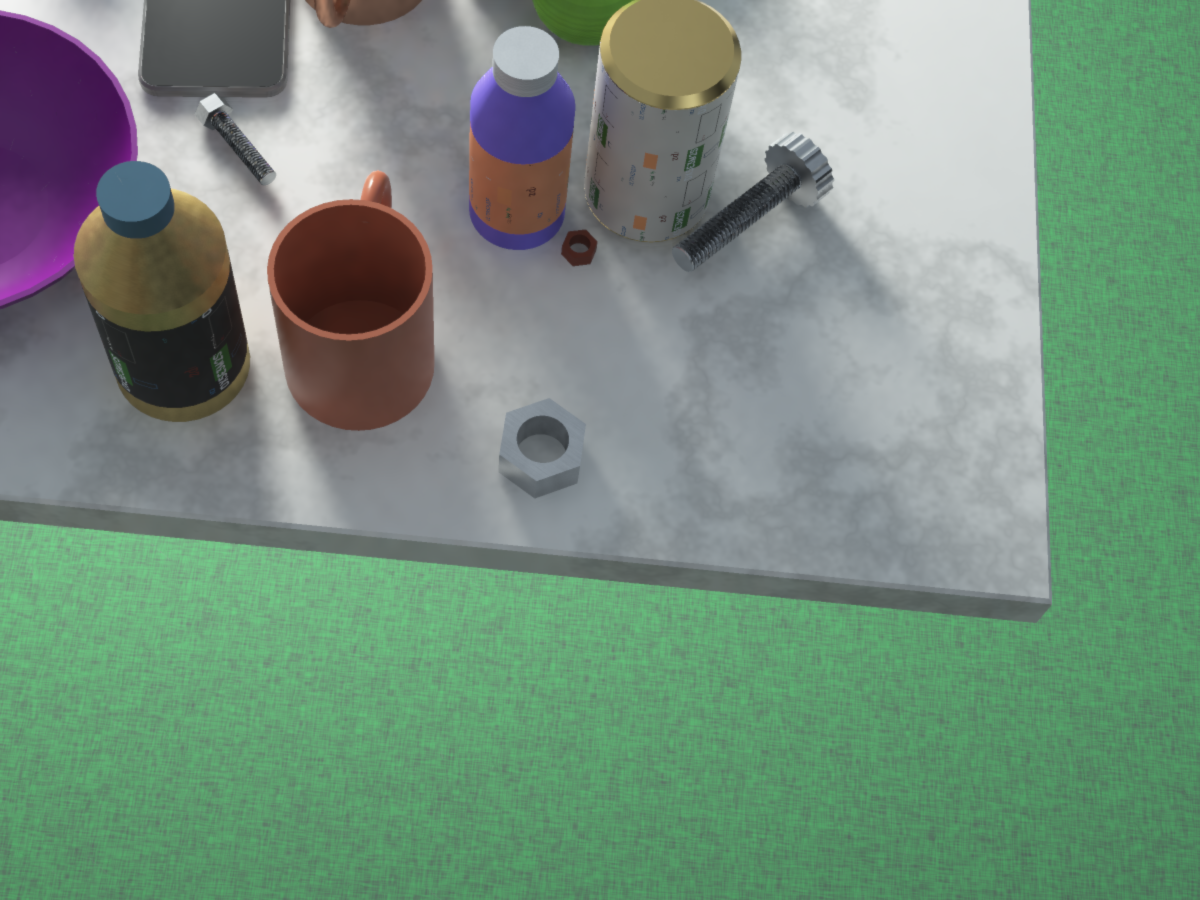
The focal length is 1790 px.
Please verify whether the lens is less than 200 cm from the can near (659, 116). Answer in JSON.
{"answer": true}
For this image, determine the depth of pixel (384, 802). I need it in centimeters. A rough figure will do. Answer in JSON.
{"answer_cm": 165}
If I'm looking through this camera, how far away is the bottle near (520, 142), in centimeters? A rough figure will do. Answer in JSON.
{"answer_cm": 83}
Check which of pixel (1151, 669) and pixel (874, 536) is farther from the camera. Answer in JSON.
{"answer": "pixel (1151, 669)"}
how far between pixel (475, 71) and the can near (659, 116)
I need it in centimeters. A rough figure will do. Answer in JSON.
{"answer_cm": 18}
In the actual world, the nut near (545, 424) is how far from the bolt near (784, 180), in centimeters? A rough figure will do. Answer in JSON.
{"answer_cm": 18}
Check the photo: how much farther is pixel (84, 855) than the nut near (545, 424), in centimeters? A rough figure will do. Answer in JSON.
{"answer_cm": 75}
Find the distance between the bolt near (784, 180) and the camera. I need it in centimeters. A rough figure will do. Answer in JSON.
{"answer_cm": 92}
